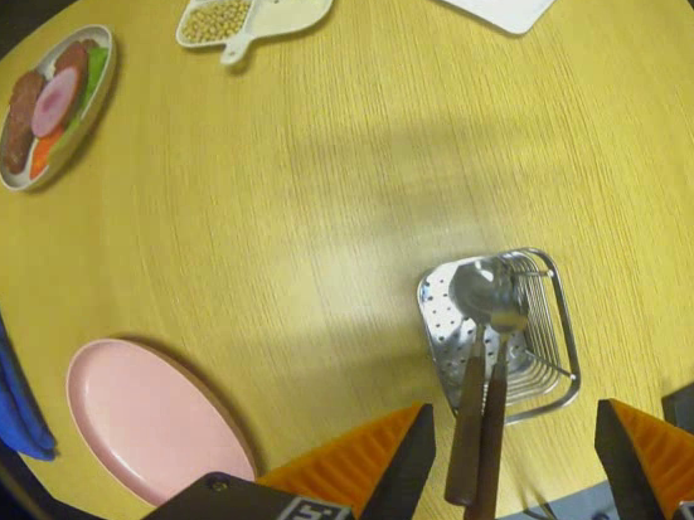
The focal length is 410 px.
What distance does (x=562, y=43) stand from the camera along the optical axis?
317 mm

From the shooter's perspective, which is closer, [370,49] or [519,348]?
[519,348]

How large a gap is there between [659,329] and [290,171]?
1.181 feet

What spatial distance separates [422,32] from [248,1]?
0.191 m

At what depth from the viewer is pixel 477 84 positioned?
1.057 feet

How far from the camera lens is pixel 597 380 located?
0.955 ft

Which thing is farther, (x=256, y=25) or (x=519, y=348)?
(x=256, y=25)

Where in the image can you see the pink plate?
(147, 418)

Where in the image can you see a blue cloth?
[3, 387]

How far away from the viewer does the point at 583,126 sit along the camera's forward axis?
0.307 meters

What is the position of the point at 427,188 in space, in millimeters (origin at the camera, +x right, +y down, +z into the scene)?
(62, -65, 318)

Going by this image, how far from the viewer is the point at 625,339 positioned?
0.290 metres

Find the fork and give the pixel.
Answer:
[500, 387]

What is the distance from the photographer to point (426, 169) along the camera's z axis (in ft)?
1.049

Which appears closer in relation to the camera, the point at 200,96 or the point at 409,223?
the point at 409,223

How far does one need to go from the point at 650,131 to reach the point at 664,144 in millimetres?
21

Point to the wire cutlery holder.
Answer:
(447, 321)

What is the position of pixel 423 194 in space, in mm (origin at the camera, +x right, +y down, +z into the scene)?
(59, -59, 318)

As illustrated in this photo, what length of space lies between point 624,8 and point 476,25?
0.198 meters

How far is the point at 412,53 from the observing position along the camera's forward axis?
0.333 meters

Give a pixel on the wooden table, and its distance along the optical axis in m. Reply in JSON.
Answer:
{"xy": [363, 160], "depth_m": 0.327}

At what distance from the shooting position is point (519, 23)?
12.43 inches
